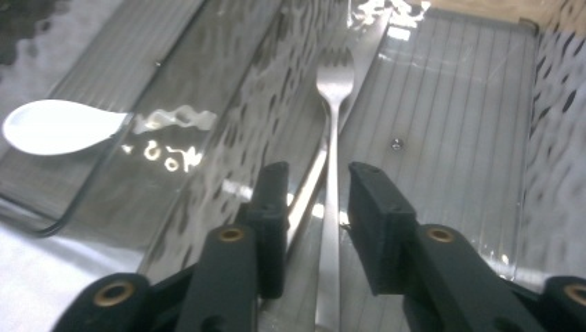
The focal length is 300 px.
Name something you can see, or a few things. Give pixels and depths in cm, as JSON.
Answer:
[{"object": "white spoon", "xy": [60, 127], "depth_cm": 20.1}, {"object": "steel fork", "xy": [332, 166], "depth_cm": 18.1}]

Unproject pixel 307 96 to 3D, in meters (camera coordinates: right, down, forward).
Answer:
(0.010, -0.049, 0.211)

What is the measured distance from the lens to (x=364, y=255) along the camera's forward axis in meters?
0.085

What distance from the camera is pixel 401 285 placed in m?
0.077

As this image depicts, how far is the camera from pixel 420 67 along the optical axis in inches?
8.40

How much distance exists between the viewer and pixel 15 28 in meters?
0.205

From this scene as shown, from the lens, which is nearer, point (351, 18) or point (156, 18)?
point (351, 18)

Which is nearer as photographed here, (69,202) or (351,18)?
(69,202)

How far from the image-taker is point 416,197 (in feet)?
0.588

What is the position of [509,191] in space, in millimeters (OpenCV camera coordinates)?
(128, 15, 176)

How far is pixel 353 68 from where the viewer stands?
0.678 feet

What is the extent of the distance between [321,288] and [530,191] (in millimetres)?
129

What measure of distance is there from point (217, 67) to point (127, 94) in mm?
95

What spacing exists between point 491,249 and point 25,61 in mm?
329

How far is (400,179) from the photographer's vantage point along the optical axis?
184 millimetres

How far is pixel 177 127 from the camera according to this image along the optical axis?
0.694 ft

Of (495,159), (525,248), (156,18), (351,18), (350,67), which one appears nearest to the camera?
(525,248)

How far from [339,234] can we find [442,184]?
70mm
